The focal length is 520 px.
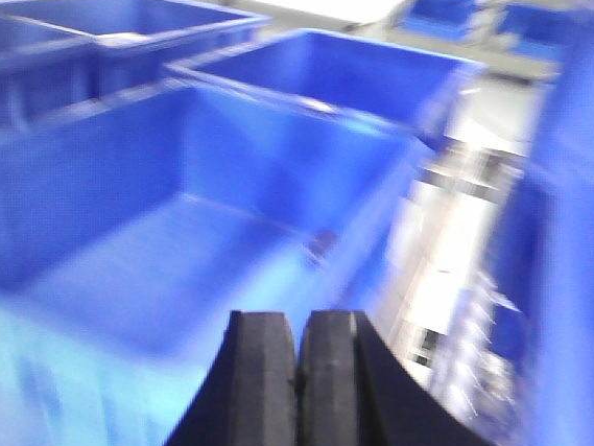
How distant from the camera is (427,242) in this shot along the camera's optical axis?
66.2cm

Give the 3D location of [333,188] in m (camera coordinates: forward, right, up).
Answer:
(0.618, 0.044, 0.041)

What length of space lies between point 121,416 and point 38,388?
0.059 meters

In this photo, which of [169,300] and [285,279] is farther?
[285,279]

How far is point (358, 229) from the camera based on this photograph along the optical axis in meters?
0.370

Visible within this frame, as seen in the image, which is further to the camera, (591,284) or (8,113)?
(8,113)

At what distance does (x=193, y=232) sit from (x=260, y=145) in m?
0.133

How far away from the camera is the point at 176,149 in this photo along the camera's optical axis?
652 mm

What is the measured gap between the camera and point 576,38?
0.477 metres

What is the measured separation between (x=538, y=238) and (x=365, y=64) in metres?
0.547

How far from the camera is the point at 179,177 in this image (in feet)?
2.191

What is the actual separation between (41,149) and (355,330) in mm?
445

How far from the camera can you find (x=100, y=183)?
548 millimetres

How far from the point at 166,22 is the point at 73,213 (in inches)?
24.97

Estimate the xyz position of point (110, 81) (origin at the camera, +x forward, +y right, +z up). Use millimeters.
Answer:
(736, -266, 201)

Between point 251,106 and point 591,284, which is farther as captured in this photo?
point 251,106

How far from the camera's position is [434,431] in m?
0.076

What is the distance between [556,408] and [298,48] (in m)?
0.823

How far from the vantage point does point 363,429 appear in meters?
0.085

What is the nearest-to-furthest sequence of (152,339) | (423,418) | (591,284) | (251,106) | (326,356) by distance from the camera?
(423,418) < (326,356) < (152,339) < (591,284) < (251,106)

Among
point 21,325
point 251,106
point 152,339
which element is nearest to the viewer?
point 21,325

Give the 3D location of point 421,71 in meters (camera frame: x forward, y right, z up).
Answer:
(0.903, 0.218, 0.266)

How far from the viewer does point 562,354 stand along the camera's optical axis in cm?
26.8
